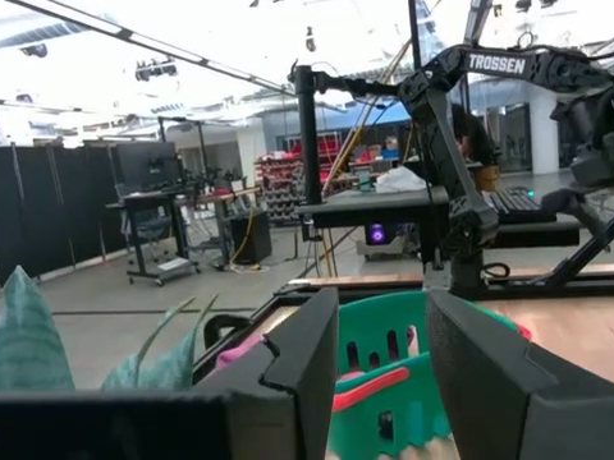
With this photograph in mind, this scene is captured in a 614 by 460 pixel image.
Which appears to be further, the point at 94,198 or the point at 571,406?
the point at 94,198

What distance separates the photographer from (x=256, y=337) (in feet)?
2.127

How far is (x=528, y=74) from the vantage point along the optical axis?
58.5 centimetres

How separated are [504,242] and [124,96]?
5329 mm

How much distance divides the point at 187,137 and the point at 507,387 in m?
5.668

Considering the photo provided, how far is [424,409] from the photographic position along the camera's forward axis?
34.6cm

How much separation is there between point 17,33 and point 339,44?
3183mm

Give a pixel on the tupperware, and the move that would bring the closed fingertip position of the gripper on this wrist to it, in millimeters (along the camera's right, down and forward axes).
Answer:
(372, 352), offset (58, 124, 374)

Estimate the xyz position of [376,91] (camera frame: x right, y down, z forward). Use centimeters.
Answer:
(22.5, -44.5, 131.5)

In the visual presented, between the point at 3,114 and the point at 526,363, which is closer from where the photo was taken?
the point at 526,363

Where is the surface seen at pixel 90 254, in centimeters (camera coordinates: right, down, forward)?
(-243.7, 28.3, 490.1)

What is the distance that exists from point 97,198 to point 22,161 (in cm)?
81.6

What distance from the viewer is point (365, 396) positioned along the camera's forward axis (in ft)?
1.051

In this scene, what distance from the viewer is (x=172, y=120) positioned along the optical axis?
5238 mm

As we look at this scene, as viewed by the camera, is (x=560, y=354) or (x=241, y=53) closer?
(x=560, y=354)

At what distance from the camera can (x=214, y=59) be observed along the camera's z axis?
4757 mm

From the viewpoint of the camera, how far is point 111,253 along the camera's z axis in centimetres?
513.4

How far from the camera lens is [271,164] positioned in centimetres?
479.3
